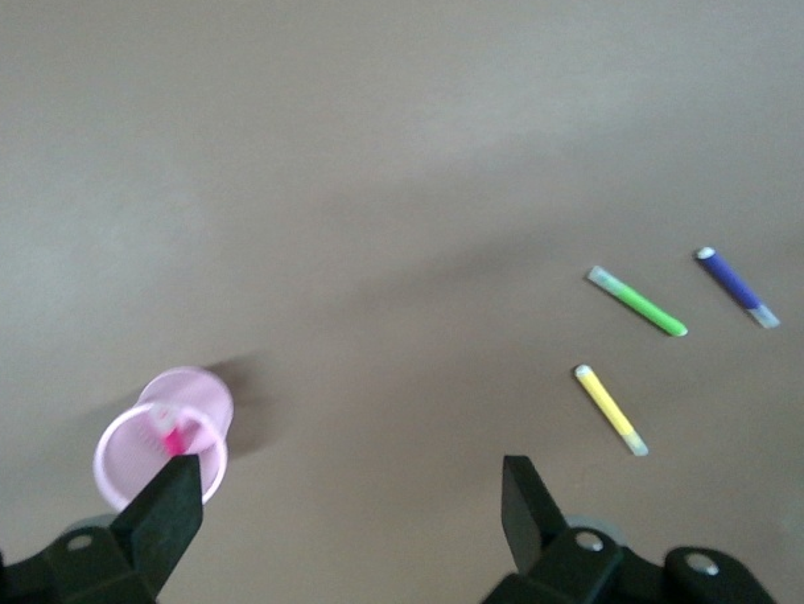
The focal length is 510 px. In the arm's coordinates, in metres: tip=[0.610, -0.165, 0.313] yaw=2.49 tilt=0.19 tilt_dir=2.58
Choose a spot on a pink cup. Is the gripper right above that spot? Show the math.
Pink cup: pixel (131, 455)
Going straight down, the gripper lands at: (312, 336)
Error right in the image ≈ -0.150 m
Error up in the image ≈ -0.085 m
Image right, in the arm's axes = (cos(yaw), sin(yaw)) = (cos(2.49), sin(2.49)) = (-0.795, 0.606)
Image up, in the arm's axes = (-sin(yaw), cos(yaw)) = (-0.606, -0.795)
Move = error right × image right + error up × image up = -0.150 × (-0.795, 0.606) + (-0.085) × (-0.606, -0.795) = (0.171, -0.023) m
Goal = tip + move = (0.610, -0.165) + (0.171, -0.023) = (0.781, -0.188) m
Length of the move = √(0.171² + (-0.023)²) = 0.173 m
Lined up (within 0.02 m)? 0.173 ≥ 0.02, so no
